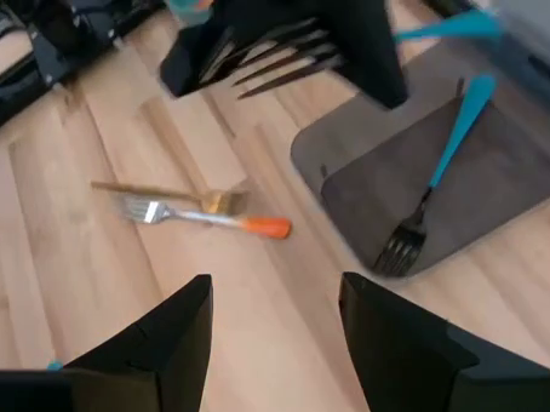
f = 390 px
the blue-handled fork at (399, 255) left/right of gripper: right
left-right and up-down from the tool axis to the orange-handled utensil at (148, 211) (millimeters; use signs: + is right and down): (-117, 87)
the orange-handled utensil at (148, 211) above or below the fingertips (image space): above
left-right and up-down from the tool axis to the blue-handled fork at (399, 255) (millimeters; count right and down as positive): (117, 85)
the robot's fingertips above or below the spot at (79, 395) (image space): above
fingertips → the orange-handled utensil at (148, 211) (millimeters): 344
